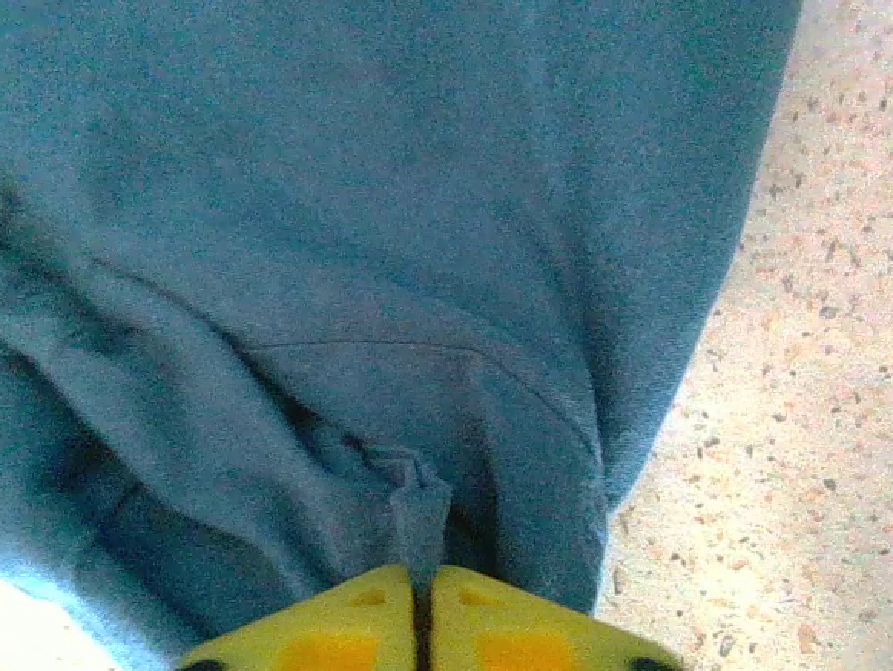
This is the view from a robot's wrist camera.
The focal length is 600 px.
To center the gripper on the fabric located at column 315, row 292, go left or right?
Left.
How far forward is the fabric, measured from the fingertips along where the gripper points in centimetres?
7.7 cm.
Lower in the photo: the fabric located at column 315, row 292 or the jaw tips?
The jaw tips.
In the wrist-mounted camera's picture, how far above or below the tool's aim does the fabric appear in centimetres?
2.4 cm up.
